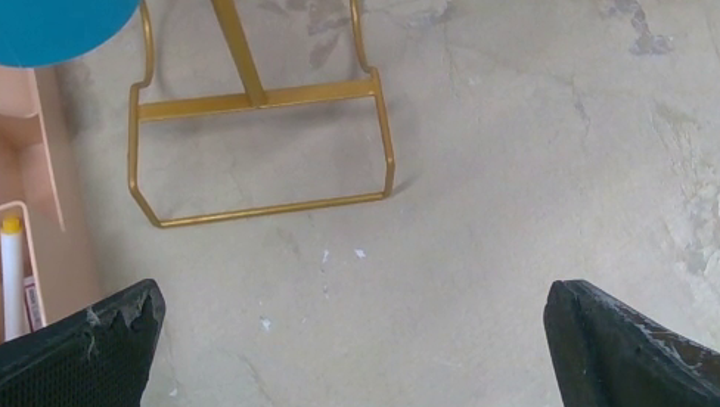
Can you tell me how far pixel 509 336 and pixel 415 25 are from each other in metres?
0.233

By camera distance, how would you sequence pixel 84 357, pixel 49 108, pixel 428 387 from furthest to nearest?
pixel 49 108 > pixel 428 387 > pixel 84 357

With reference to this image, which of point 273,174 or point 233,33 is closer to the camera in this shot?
point 233,33

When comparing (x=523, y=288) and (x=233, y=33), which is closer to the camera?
(x=233, y=33)

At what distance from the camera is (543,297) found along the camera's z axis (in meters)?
0.390

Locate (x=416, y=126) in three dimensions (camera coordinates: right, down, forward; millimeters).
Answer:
(40, -53, 434)

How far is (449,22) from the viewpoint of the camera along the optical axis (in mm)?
465

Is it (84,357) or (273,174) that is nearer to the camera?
(84,357)

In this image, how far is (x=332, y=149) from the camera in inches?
16.83

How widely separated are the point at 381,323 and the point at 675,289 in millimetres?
188

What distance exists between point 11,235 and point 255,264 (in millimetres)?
134

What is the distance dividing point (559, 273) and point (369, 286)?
0.121 metres

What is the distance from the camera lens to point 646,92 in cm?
44.3

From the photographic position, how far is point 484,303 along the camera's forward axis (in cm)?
38.9

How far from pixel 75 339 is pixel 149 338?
0.034 metres

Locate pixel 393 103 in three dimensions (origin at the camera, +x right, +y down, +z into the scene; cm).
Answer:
(2.4, -6.9, 44.0)

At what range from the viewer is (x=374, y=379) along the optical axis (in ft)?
1.228

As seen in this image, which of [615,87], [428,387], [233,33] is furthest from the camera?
[615,87]

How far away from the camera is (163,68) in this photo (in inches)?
17.76

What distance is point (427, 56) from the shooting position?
45.4 centimetres

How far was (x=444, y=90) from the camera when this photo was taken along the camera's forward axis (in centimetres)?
44.4

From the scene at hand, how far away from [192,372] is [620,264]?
271 mm

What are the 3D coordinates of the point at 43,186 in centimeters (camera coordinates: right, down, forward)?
(-19.4, -1.1, 40.0)
